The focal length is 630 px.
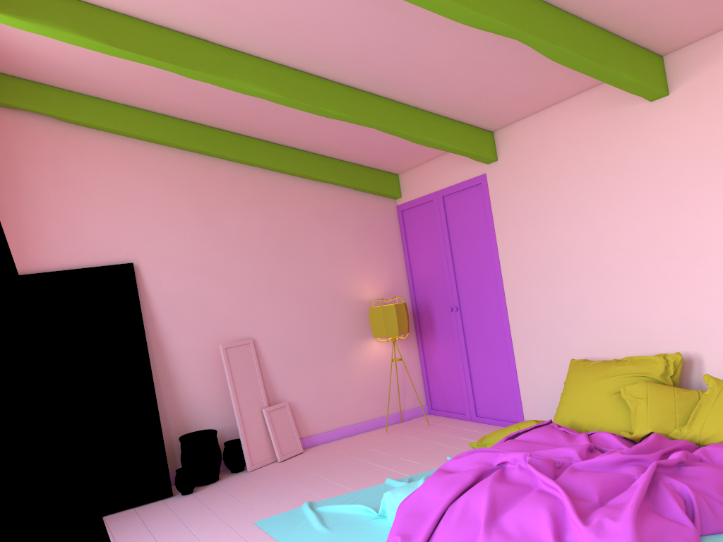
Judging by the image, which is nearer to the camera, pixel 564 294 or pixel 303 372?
pixel 564 294

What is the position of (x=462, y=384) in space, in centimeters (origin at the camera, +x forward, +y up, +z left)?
(696, -118, -112)

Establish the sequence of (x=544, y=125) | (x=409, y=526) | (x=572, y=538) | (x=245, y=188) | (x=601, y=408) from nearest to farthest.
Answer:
1. (x=572, y=538)
2. (x=409, y=526)
3. (x=601, y=408)
4. (x=544, y=125)
5. (x=245, y=188)

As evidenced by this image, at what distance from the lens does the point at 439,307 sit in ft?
23.6

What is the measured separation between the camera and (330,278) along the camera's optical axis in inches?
282

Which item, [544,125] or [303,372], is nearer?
[544,125]

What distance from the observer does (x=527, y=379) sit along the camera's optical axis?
6064 millimetres

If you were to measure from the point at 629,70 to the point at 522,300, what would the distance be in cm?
238

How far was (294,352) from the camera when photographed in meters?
6.86

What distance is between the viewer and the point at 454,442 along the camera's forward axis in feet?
20.2

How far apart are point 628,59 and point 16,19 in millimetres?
4120

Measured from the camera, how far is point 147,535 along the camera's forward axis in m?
4.76

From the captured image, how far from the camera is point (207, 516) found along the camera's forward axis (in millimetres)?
5002

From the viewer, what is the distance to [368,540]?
13.2 ft

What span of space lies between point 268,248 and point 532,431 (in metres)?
3.52

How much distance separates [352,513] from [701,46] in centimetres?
405

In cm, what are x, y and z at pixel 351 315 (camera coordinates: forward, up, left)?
(724, -43, 12)

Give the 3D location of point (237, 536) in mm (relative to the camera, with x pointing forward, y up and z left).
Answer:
(4459, -1836, 882)

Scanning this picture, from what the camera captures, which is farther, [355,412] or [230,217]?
[355,412]

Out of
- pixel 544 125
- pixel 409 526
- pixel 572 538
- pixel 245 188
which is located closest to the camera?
pixel 572 538

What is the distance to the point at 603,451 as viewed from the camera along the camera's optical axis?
13.1 ft

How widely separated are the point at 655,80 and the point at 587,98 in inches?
28.2

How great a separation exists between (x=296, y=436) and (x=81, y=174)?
338 centimetres
